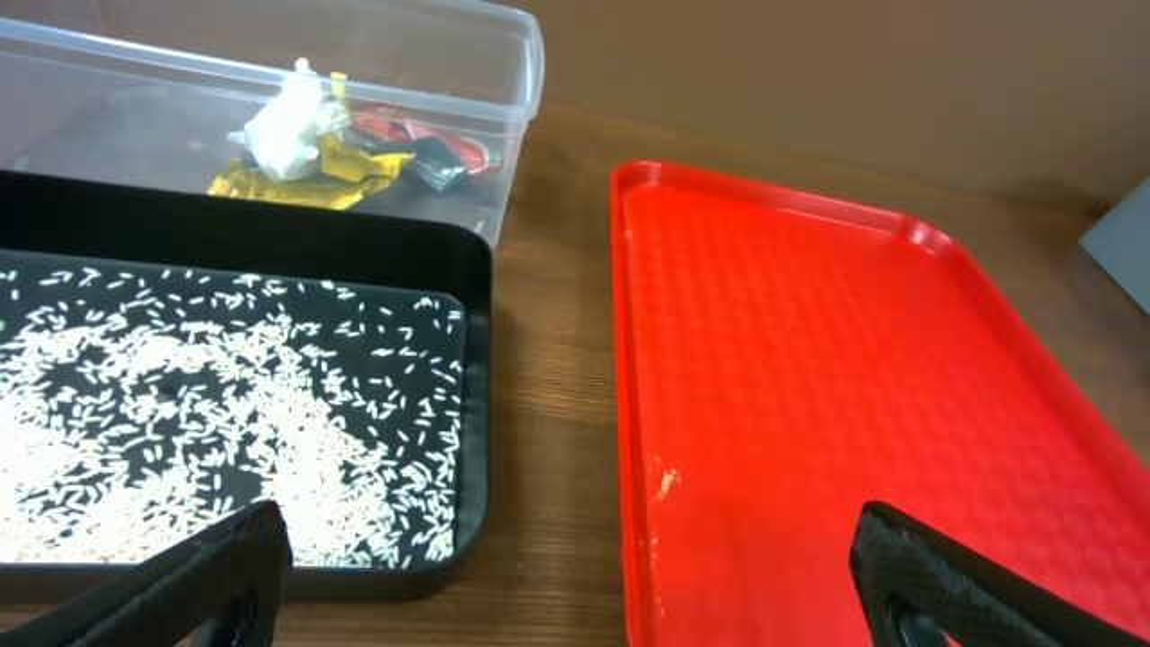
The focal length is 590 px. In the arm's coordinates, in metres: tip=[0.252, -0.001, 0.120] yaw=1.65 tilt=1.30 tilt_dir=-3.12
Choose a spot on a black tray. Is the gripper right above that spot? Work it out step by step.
Black tray: pixel (78, 218)
Where the gripper would land: below the picture
Error right in the picture ≈ -0.223 m
Error up in the picture ≈ 0.190 m
Picture right, in the arm's axes = (cos(yaw), sin(yaw)) = (cos(1.65), sin(1.65)) = (-0.079, 0.997)
Picture up, in the arm's axes = (-sin(yaw), cos(yaw)) = (-0.997, -0.079)
Move = error right × picture right + error up × picture up = -0.223 × (-0.079, 0.997) + 0.190 × (-0.997, -0.079) = (-0.172, -0.237) m
New position = tip + move = (0.252, -0.001) + (-0.172, -0.237) = (0.080, -0.238) m
Distance to move = √((-0.172)² + (-0.237)²) = 0.293 m
Lined up (within 0.02 m)? 0.293 ≥ 0.02, so no
